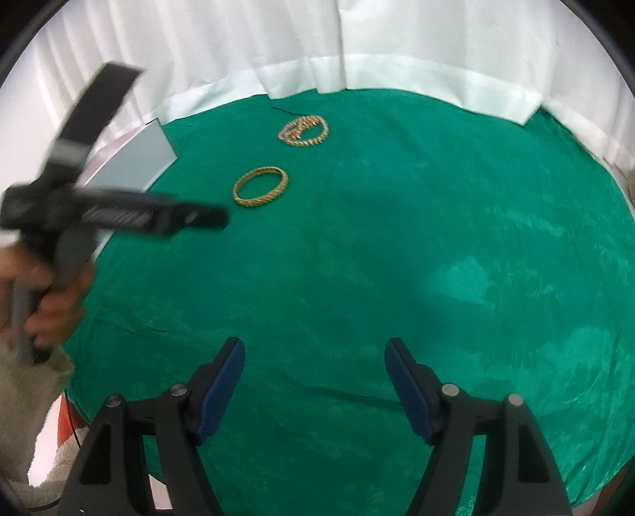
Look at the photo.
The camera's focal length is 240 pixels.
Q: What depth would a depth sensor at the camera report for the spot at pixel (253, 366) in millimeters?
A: 150 millimetres.
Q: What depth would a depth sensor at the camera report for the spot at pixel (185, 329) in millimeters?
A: 171 millimetres.
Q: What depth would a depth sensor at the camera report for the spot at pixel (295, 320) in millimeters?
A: 164 millimetres.
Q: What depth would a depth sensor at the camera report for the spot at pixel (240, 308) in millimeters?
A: 175 millimetres.
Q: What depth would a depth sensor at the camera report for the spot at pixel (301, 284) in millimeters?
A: 180 millimetres.
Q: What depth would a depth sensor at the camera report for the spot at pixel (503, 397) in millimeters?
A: 107 millimetres.
